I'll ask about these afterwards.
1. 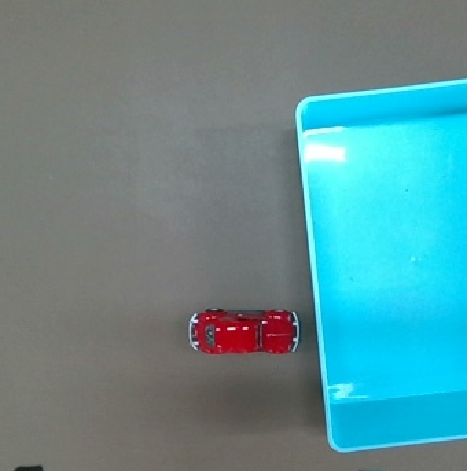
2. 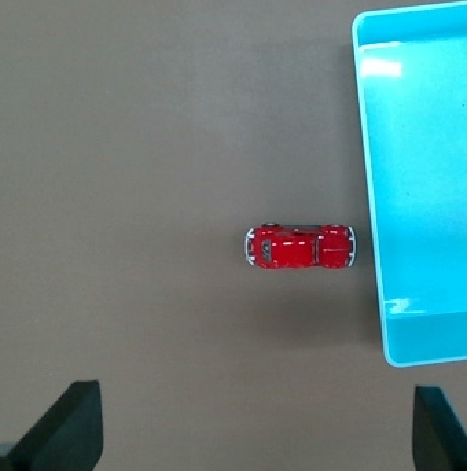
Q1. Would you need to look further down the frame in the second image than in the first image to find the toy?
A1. no

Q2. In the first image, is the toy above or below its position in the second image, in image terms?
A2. below

